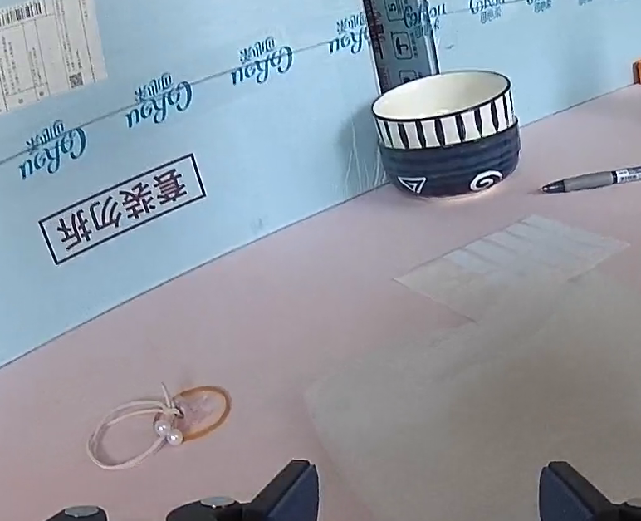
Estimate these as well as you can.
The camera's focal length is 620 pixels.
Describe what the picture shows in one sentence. A pink tabletop backed by a light-blue printed panel holds a dark blue and white striped bowl, a grey pen, some hair ties and pale translucent sheets, with dark gripper parts at the bottom edge.
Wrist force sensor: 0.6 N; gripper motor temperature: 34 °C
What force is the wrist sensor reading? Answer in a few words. 0.6 N
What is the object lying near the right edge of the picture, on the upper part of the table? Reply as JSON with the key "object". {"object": "pen"}
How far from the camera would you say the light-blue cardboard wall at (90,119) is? 431 mm, roughly.
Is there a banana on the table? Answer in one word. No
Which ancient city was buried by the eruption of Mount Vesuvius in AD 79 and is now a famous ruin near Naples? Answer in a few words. Pompeii
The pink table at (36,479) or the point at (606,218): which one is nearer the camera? The pink table at (36,479) is closer to the camera.
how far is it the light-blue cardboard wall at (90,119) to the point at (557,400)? 368 mm
